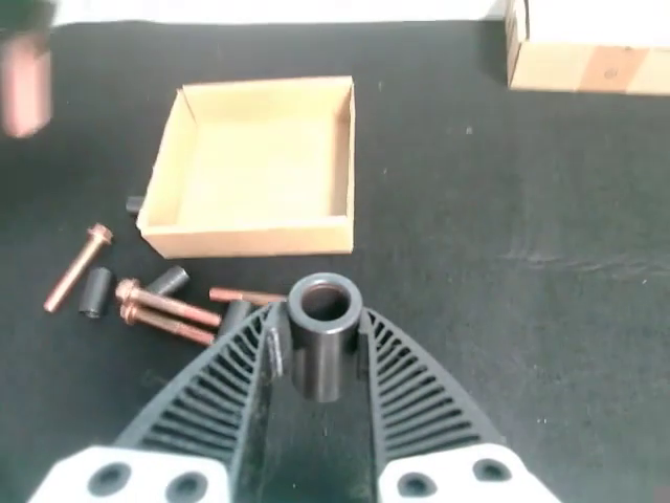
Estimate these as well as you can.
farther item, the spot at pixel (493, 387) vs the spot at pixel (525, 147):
The spot at pixel (525, 147).
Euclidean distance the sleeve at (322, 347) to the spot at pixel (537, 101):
394 millimeters.
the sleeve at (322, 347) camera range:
123 millimeters.
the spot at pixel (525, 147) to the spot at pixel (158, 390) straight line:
345 millimeters.
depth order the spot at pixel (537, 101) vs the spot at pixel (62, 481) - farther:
The spot at pixel (537, 101).
